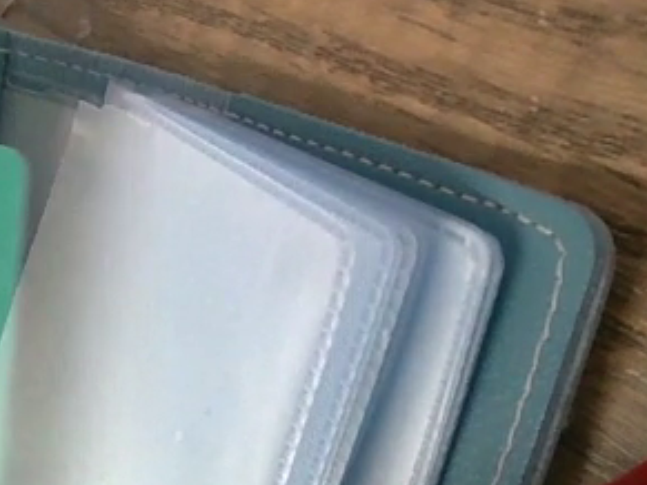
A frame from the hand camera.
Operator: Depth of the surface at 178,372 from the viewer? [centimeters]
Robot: 10.3
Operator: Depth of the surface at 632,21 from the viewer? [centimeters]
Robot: 8.5
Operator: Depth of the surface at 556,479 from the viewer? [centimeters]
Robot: 8.7
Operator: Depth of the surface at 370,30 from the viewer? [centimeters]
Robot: 10.6
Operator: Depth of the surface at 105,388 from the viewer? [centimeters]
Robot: 11.3
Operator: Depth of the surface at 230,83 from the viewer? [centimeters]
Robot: 12.2
